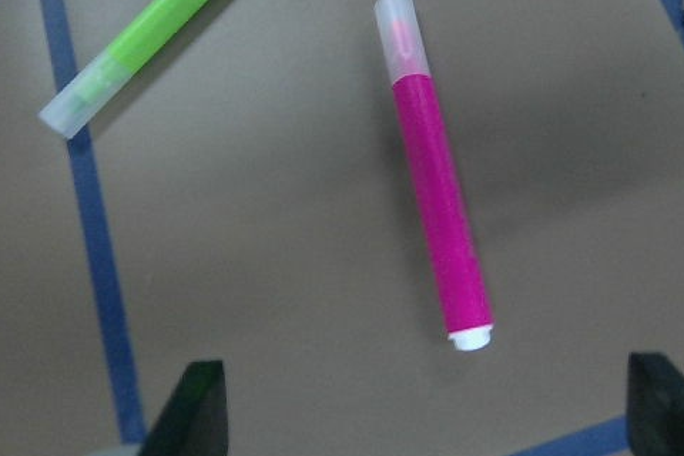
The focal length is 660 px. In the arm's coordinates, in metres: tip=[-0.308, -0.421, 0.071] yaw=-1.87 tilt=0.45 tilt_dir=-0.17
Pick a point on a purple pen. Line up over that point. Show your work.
Purple pen: pixel (460, 285)
Going straight down, the gripper lands at: (423, 371)
Error right in the picture ≈ 0.014 m
Error up in the picture ≈ 0.026 m
Picture right, in the arm's axes = (cos(yaw), sin(yaw)) = (cos(-1.87), sin(-1.87)) = (-0.295, -0.956)
Picture up, in the arm's axes = (-sin(yaw), cos(yaw)) = (0.956, -0.295)
Move = error right × picture right + error up × picture up = 0.014 × (-0.295, -0.956) + 0.026 × (0.956, -0.295) = (0.021, -0.021) m
Target = tip + move = (-0.308, -0.421) + (0.021, -0.021) = (-0.287, -0.442) m
Distance to move = √(0.021² + (-0.021)²) = 0.030 m
Lined up before moving (within 0.02 m)? 0.030 ≥ 0.02, so no
